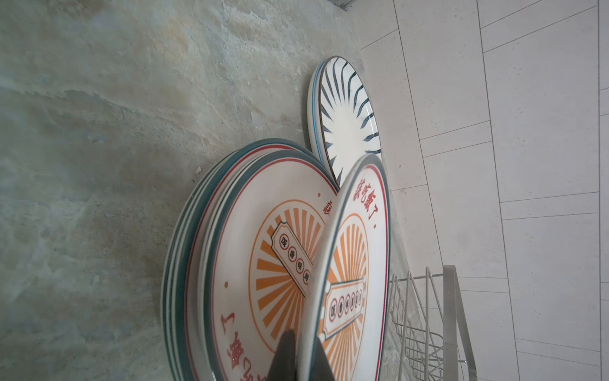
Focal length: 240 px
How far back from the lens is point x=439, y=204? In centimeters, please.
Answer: About 56.8 centimeters
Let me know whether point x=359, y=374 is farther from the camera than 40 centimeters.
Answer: No
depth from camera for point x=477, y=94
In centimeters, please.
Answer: About 47.7 centimeters
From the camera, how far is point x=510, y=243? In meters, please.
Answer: About 0.523 meters
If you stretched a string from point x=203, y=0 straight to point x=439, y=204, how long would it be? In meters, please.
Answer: About 0.572 meters
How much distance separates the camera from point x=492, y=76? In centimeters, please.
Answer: About 46.0 centimeters
